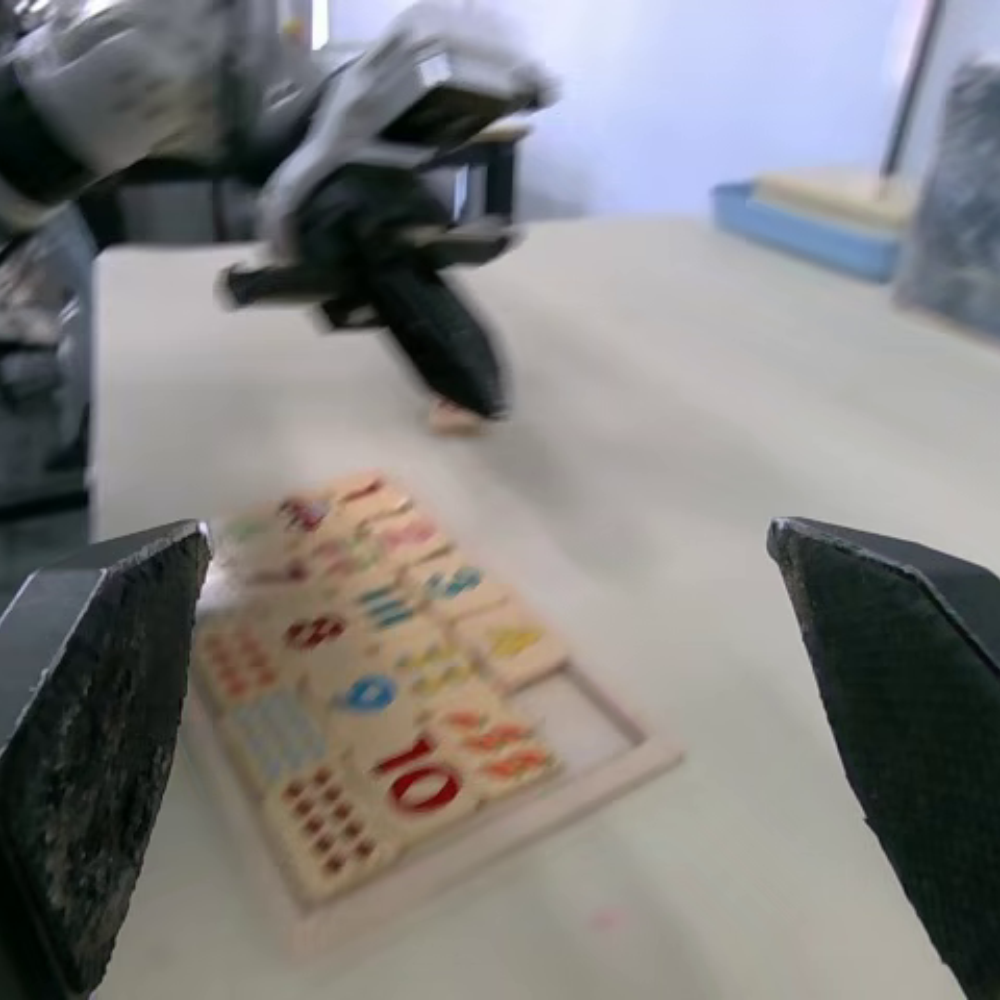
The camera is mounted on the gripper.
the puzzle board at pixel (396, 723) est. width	13 cm
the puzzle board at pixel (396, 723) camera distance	25 cm
